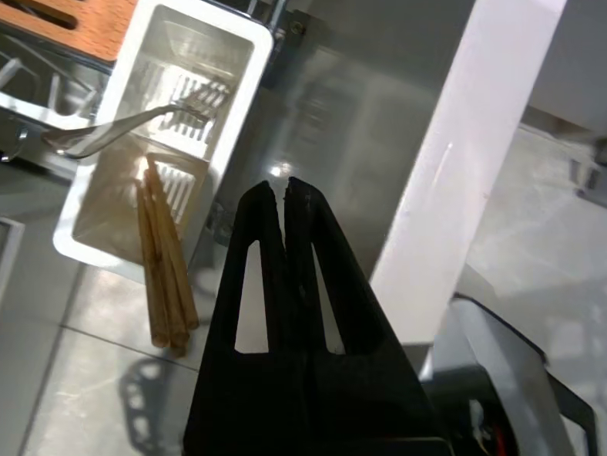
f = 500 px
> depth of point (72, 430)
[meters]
Around 0.911 m.
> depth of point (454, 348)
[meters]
Around 0.707 m.
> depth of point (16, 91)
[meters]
Around 0.361 m.
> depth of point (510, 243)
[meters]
Around 0.954 m.
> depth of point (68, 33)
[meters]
Around 0.292 m.
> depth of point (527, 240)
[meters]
Around 0.957 m.
